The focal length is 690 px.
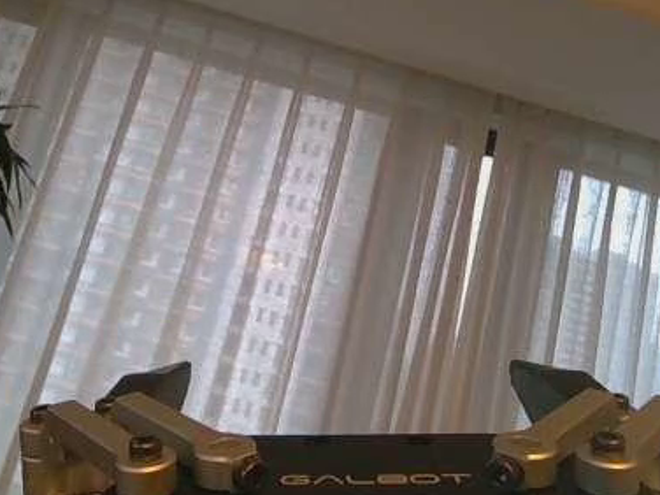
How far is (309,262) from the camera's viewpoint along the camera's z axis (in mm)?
2431

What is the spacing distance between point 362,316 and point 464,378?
0.421 m

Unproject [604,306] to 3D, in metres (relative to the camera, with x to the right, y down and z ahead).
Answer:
(1.022, 0.216, 2.599)

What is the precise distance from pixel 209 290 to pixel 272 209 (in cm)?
35.8

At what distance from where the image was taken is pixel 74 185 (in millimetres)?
2344

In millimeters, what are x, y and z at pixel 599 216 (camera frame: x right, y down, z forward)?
(1031, -121, 2658)

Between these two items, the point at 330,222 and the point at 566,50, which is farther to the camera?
the point at 330,222

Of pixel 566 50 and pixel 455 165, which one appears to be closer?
pixel 566 50

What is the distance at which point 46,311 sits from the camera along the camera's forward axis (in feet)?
7.439

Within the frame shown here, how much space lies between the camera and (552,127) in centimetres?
268.5

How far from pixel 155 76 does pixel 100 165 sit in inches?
14.89

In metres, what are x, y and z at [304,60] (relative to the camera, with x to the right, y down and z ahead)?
(-0.095, -0.698, 2.536)

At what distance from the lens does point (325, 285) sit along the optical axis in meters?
2.431

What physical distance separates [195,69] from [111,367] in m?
1.083

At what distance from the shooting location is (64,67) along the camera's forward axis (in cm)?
240.0

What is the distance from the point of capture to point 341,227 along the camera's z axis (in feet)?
8.105

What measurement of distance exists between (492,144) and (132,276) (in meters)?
1.415

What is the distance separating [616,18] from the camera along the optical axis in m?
1.790

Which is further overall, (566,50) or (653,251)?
(653,251)

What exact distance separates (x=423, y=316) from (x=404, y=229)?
321 millimetres

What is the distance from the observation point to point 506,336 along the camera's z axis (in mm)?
2521
